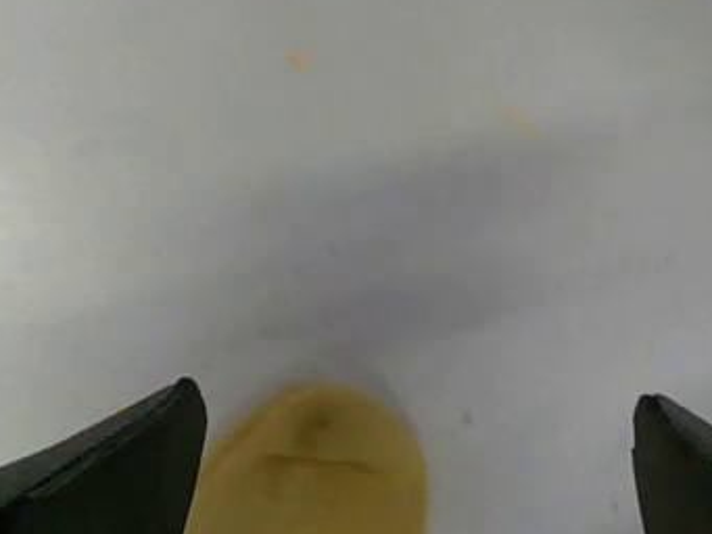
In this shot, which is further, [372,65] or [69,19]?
[372,65]

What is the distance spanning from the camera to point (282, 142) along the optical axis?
0.766 feet

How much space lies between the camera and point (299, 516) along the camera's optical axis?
23.0 cm

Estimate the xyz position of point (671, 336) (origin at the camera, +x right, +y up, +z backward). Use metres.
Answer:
(0.109, -0.024, -0.272)

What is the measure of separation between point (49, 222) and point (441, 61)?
118 millimetres

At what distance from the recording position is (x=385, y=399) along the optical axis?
24.4 centimetres

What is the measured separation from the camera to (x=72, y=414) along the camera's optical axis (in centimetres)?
22.1

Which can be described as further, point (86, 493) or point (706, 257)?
point (706, 257)

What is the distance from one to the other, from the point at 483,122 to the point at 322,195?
0.181 ft

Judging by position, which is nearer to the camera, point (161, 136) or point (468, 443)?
point (161, 136)

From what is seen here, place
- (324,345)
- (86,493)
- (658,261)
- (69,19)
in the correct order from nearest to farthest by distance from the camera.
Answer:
(86,493), (69,19), (324,345), (658,261)

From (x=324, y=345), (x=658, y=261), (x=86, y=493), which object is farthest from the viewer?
(x=658, y=261)

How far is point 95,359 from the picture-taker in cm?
22.2

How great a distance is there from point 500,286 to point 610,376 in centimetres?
5.2

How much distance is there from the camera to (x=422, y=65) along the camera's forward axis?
9.60 inches

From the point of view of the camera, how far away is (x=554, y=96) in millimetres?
256

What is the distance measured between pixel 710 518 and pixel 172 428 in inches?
3.28

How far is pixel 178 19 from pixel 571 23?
0.391 feet

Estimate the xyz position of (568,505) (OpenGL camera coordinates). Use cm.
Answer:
(7.1, -8.0, -26.3)

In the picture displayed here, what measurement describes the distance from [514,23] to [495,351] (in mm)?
101

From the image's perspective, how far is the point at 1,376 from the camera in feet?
0.710

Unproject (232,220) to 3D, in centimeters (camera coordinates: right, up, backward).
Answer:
(-3.3, 1.3, -23.1)

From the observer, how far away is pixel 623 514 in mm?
269
